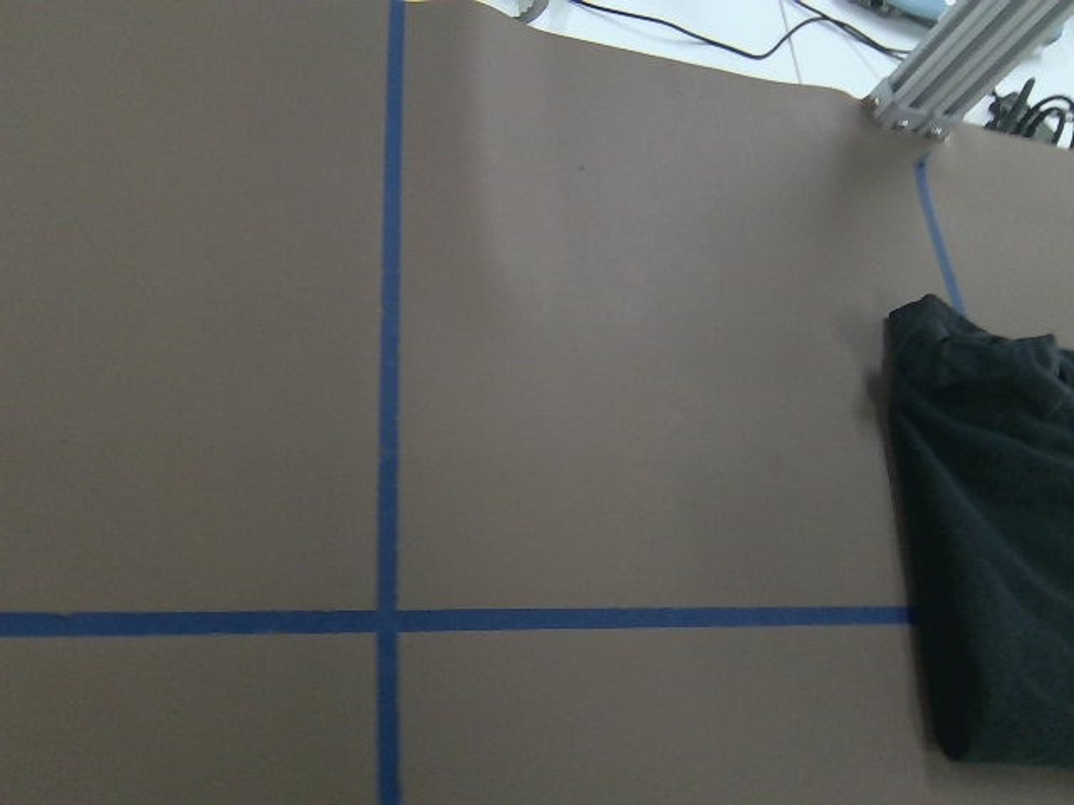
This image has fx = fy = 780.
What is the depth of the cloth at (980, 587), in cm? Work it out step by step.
Real size: about 26.6 cm
Edge pixels: (980, 329), (980, 760)
Size in pixels = 760 - 329 = 431 px
Distance from the camera = focal length * real size / size in pixels = 780 * 26.6 / 431 = 48.1 cm
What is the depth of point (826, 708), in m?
0.402
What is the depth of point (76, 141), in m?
0.407
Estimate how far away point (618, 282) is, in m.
0.474
